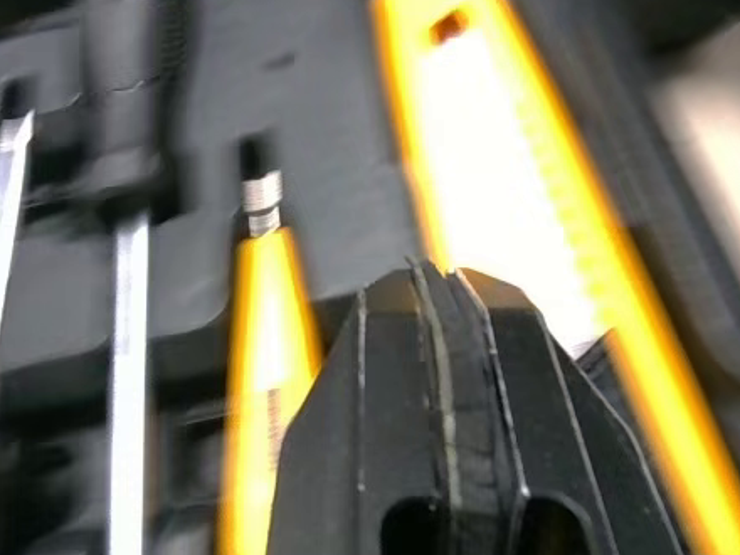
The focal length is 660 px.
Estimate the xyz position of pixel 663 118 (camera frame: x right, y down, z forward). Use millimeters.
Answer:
(56, -30, 124)

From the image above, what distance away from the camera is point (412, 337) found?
70 millimetres

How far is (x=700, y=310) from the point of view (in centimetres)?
10.6

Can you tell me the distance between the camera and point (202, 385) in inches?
4.79

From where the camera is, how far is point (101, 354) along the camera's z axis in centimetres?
12.2

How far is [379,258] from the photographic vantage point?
119 mm

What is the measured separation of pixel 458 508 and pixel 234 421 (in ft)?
0.217

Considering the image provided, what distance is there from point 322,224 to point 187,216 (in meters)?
0.029

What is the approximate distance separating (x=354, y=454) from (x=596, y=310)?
6.0 centimetres

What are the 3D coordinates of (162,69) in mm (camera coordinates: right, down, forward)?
(-48, -48, 159)

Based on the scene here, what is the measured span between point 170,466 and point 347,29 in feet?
0.337

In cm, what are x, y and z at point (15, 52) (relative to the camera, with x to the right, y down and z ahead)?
(-8.8, -5.6, 17.1)

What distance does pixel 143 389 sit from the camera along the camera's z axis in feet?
0.391

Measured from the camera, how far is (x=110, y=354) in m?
0.122

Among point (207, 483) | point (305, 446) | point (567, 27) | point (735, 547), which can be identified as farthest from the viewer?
point (567, 27)

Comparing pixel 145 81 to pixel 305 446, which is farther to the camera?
pixel 145 81

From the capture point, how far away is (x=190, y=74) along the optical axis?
16.0 centimetres

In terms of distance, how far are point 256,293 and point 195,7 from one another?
3.59 inches

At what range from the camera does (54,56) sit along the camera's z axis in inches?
6.58

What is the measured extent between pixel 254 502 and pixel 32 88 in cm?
11.8

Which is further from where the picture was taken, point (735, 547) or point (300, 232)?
point (300, 232)

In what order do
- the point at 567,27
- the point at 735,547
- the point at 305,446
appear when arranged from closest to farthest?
the point at 305,446, the point at 735,547, the point at 567,27

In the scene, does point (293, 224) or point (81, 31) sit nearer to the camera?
point (293, 224)
